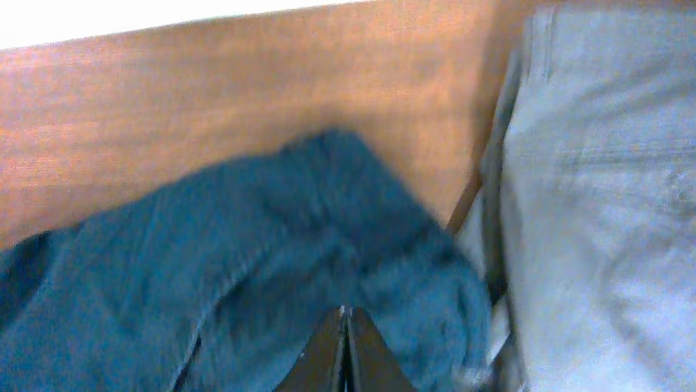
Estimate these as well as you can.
The z-distance from the camera to the spot at (26, 222) is 33.2 cm.
Of the pair the spot at (124, 56) and the spot at (415, 236), the one farther out is the spot at (124, 56).
The spot at (619, 192) and the spot at (219, 198) differ in depth, and the closer of them is the spot at (619, 192).
